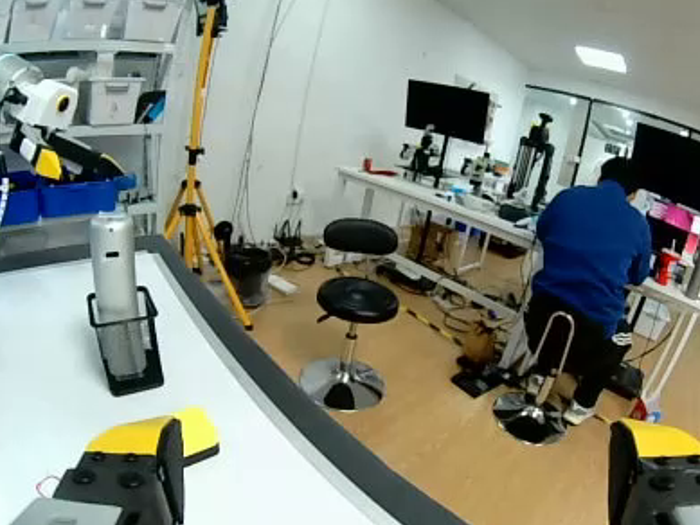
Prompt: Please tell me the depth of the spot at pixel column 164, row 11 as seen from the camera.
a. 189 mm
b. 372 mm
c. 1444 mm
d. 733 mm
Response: c. 1444 mm

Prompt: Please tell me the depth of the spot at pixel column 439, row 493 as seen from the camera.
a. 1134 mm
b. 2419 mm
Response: a. 1134 mm

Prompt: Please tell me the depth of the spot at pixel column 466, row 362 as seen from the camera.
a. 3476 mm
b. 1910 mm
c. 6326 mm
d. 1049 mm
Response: b. 1910 mm

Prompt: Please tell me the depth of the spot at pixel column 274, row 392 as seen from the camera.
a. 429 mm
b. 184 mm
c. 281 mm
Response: a. 429 mm

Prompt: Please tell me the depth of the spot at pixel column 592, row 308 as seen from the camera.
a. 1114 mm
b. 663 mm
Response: a. 1114 mm

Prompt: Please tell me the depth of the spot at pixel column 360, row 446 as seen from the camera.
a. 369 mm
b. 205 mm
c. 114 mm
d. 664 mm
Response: a. 369 mm

